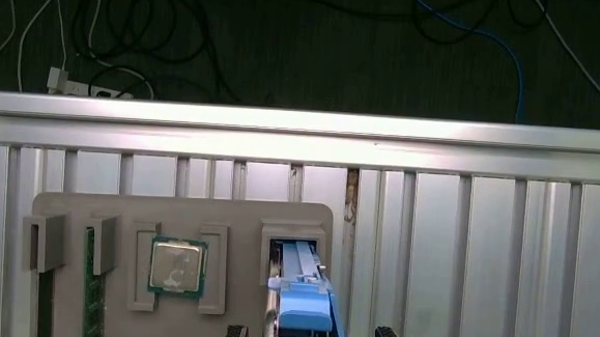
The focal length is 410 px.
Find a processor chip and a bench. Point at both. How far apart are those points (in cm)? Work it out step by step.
Processor chip: at (177, 267), depth ≈ 27.1 cm
Bench: at (490, 272), depth ≈ 29.3 cm
Gap across the image ≈ 21.9 cm
Depth gap = 29.3 − 27.1 = 2.2 cm
Distance = √(gap across the image² + depth gap²) = √(21.9² + 2.2²) = 22.0 cm
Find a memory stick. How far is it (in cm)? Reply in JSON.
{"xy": [91, 307], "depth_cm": 26.4}
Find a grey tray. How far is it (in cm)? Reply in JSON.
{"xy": [66, 214], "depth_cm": 28.1}
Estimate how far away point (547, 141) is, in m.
0.288
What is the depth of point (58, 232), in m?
0.274
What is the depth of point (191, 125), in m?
0.291
